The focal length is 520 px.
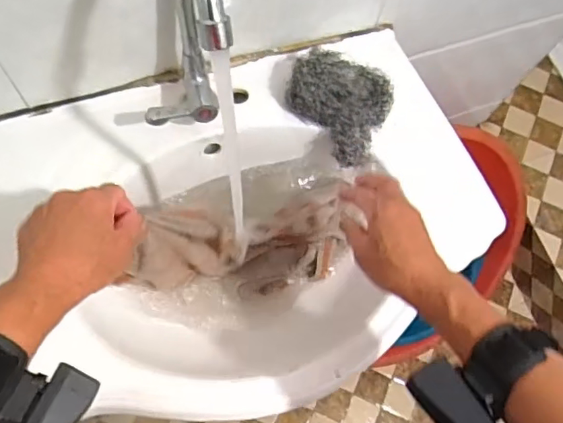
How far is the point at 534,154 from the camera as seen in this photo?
4.169 feet

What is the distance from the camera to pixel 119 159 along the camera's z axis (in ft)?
1.972

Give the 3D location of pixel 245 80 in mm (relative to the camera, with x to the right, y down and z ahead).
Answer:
(-46, -166, 661)

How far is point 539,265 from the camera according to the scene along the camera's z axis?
4.046 feet

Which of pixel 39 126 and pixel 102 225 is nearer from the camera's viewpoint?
pixel 102 225

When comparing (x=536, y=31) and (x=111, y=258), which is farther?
(x=536, y=31)

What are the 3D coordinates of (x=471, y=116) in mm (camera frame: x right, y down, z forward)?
(465, -234, 1281)

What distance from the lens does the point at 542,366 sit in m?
0.347

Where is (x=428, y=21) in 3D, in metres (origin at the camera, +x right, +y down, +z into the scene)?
(0.468, -0.603, 1.660)

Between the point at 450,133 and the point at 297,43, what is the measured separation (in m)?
0.228

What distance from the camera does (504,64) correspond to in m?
1.226

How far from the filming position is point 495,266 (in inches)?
46.96

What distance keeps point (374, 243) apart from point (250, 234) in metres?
0.174

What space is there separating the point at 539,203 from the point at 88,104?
3.368 ft

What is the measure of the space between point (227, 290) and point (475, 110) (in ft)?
2.955

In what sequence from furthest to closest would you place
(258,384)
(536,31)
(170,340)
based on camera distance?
(536,31) → (170,340) → (258,384)

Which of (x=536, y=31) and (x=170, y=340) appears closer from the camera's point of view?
(x=170, y=340)

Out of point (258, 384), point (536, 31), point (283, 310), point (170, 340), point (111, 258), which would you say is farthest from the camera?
point (536, 31)

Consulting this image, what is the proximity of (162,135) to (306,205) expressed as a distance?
0.189 metres

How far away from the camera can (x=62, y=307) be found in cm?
34.8

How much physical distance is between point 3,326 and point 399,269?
0.288 m

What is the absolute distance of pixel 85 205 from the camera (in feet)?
1.290

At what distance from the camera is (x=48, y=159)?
0.610m
